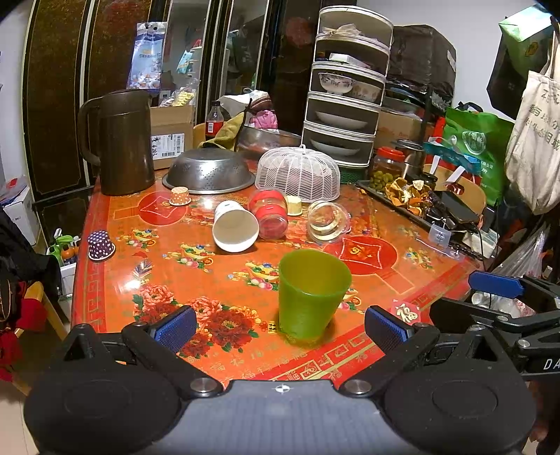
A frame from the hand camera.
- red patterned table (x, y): 402,280
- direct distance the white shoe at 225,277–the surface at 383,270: Not in frame
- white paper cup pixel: 234,225
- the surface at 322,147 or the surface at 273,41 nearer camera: The surface at 322,147
